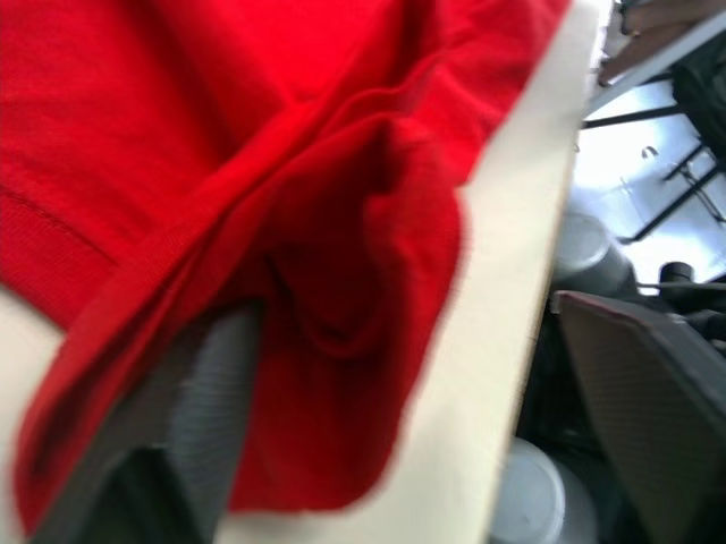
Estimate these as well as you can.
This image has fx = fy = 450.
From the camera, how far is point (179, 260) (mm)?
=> 81
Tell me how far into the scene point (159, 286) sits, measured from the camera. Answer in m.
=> 0.080
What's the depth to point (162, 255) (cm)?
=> 8.3
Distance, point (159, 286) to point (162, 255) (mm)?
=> 7
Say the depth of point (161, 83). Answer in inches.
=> 4.3
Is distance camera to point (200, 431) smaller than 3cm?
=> No.
